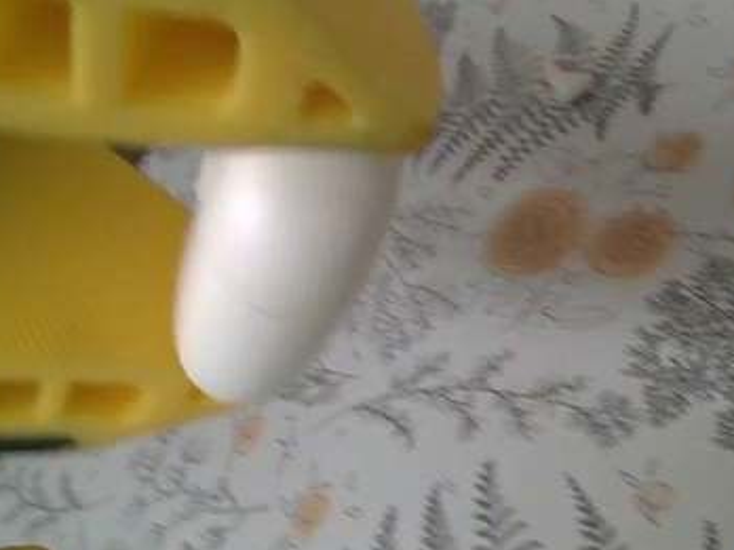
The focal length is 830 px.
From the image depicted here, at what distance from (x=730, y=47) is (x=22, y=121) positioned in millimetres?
290

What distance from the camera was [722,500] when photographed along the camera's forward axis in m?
0.211

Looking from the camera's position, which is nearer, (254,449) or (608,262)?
(608,262)

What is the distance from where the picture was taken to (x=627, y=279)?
27.0 centimetres

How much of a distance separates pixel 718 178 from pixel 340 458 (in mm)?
164

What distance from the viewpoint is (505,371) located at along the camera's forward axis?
279mm

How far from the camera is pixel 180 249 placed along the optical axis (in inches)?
4.86

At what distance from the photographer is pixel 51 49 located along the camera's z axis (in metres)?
0.074

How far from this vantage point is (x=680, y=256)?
0.262 meters

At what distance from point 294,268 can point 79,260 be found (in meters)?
0.040

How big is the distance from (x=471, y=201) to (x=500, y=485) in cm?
12.9

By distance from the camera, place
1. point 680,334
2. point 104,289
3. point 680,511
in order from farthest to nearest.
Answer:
point 680,334
point 680,511
point 104,289

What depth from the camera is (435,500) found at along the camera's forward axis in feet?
0.873

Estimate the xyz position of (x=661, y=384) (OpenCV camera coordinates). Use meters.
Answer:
(0.087, 0.032, 0.240)

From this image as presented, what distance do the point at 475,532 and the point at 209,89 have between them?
0.666 ft

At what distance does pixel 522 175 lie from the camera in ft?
1.083

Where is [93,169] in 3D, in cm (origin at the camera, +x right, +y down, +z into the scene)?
(-4.2, -1.6, 12.7)

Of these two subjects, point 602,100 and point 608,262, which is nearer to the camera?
point 608,262

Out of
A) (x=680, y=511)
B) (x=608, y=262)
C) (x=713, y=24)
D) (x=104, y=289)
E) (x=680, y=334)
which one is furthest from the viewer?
(x=713, y=24)

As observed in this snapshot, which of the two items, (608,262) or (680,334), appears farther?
(608,262)

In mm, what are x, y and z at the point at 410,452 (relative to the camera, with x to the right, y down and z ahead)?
(15, 61, 284)

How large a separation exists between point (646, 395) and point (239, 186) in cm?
18.5

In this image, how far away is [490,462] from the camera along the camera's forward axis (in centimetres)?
26.2
